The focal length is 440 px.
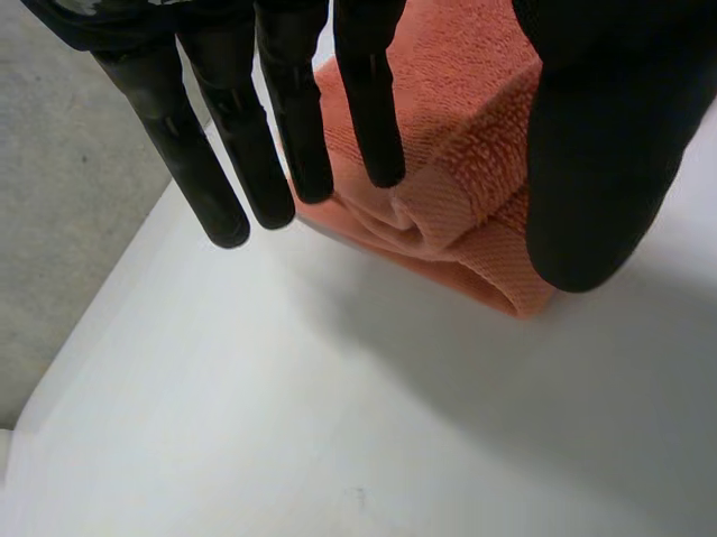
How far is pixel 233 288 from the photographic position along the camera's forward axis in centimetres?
29.2

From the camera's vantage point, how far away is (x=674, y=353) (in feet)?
0.362

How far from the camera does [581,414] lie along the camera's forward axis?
4.57 inches

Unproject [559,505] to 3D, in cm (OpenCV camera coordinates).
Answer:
(5.1, 6.0, 10.9)

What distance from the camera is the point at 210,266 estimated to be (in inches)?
13.48

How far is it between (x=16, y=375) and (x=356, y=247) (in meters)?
0.594

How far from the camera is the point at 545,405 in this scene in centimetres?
12.3

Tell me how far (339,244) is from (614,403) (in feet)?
0.490

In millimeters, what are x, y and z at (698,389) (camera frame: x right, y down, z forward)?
(82, 29, 104)

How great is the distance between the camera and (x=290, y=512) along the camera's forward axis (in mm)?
165

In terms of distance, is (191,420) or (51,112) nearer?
(191,420)

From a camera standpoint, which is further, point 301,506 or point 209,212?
point 301,506

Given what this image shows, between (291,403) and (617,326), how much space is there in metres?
0.134

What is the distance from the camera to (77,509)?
296mm

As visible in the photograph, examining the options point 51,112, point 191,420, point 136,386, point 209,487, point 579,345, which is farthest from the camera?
point 51,112

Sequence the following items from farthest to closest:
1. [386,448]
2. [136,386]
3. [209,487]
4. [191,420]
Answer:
1. [136,386]
2. [191,420]
3. [209,487]
4. [386,448]

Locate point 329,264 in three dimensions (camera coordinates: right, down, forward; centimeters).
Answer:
(-1.5, -0.2, 22.9)

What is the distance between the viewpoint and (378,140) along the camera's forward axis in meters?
0.145

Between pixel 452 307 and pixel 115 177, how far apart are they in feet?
1.870

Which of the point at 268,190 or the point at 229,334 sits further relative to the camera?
the point at 229,334

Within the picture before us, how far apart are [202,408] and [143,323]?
18.1 cm

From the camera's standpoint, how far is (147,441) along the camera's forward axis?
27.3 cm

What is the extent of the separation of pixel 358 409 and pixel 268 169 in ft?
0.310
